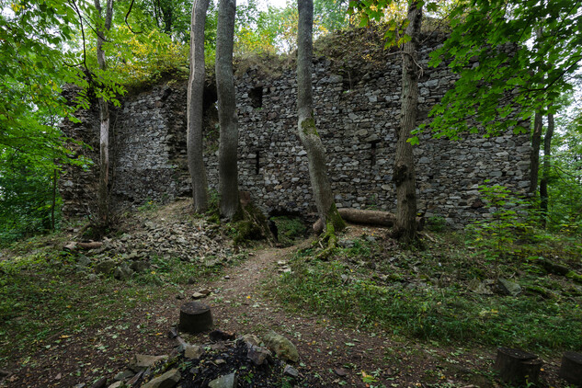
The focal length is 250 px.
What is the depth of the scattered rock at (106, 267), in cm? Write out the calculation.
Edge pixels: (94, 267), (115, 267)
Actual size ~ 37.4 cm
Size in pixels = 115 - 94 = 21 px
Distance = focal length * actual size / size in pixels = 250 * 37.4 / 21 = 445.2 cm
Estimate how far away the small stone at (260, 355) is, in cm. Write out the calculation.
Edge pixels: (246, 356), (271, 356)
Actual size ~ 20.8 cm
Size in pixels = 271 - 246 = 25 px
Distance = focal length * actual size / size in pixels = 250 * 20.8 / 25 = 208.0 cm
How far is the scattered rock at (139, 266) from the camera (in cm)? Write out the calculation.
Edge pixels: (130, 267), (149, 264)
Actual size ~ 36.1 cm
Size in pixels = sqrt((149 - 130)**2 + (267 - 264)**2) = 19 px
Distance = focal length * actual size / size in pixels = 250 * 36.1 / 19 = 475.0 cm
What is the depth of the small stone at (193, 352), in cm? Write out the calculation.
Edge pixels: (183, 351), (203, 351)
Actual size ~ 16.8 cm
Size in pixels = 203 - 183 = 20 px
Distance = focal length * actual size / size in pixels = 250 * 16.8 / 20 = 210.0 cm
